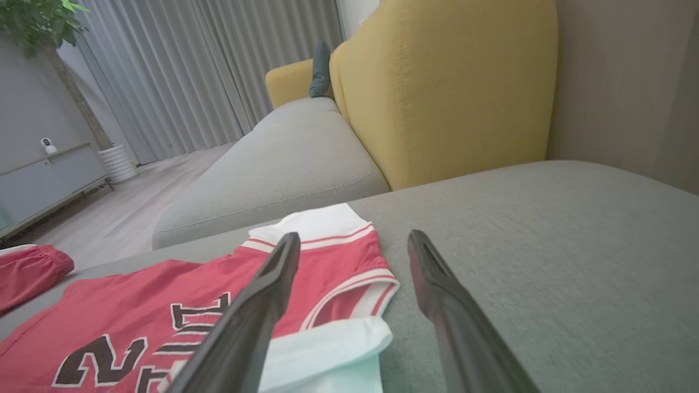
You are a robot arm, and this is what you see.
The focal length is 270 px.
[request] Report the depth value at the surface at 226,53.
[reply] About 124.0 in.
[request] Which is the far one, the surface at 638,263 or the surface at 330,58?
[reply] The surface at 330,58.
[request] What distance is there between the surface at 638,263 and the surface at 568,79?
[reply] About 16.2 in.
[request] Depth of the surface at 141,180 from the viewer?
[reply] About 107.9 in.
